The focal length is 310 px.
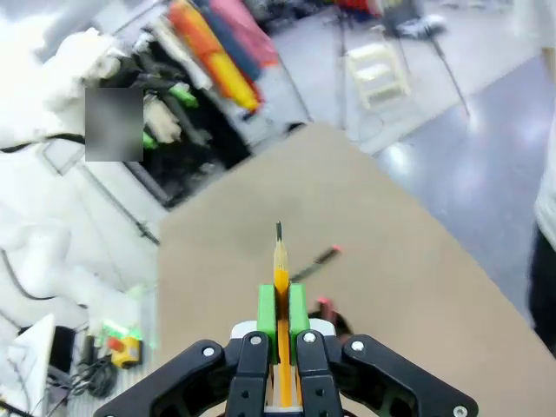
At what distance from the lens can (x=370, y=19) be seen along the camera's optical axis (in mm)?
4152

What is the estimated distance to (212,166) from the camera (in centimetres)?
312.8

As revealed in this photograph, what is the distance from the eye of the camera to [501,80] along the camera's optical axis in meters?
2.062

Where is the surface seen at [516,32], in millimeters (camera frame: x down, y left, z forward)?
(-2174, -2821, 2467)

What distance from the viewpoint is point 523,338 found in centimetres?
30.1

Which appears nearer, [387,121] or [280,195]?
[280,195]

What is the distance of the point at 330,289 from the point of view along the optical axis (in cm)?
51.2

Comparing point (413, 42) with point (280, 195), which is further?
point (413, 42)

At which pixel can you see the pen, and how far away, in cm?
[326, 257], 55.6 cm

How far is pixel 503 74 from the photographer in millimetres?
2095

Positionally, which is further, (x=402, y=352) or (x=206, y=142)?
(x=206, y=142)

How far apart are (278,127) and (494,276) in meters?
2.399

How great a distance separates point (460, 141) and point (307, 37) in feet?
13.973

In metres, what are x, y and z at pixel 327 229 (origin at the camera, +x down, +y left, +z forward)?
(0.026, -0.095, 0.606)

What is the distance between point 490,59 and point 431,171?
173.3cm

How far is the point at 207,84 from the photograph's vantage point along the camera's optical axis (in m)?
1.787

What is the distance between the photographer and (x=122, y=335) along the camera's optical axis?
83.4 centimetres

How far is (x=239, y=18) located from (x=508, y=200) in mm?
1855

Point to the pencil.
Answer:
(280,265)
